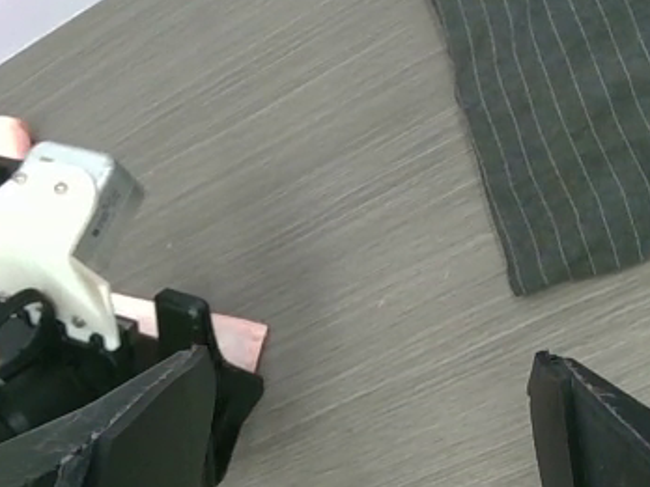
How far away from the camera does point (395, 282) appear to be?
15.77 inches

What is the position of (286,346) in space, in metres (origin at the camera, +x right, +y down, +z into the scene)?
(-0.021, 0.059, 0.416)

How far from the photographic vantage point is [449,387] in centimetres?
36.2

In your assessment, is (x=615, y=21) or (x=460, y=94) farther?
(x=460, y=94)

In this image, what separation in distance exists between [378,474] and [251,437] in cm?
8.0

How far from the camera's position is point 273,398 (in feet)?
1.333

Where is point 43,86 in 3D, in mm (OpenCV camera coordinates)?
(-227, -126, 621)

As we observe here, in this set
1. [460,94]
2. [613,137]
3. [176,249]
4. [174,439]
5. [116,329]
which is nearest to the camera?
[174,439]

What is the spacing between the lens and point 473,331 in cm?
36.8

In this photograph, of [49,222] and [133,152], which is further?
[133,152]

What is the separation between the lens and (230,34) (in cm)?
54.4

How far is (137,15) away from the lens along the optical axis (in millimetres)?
604

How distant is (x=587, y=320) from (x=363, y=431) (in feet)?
0.416

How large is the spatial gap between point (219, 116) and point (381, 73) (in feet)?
0.395

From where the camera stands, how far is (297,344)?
413 mm

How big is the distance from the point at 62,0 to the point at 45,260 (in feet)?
1.405

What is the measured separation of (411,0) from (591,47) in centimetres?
15.6

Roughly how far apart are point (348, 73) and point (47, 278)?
0.260 m

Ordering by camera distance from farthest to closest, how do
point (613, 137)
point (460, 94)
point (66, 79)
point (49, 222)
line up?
point (66, 79) > point (460, 94) > point (613, 137) > point (49, 222)

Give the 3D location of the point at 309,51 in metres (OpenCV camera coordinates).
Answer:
(-0.010, -0.128, 0.502)

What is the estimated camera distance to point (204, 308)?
0.301m

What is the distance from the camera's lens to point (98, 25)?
62.2 centimetres

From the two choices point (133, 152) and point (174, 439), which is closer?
point (174, 439)
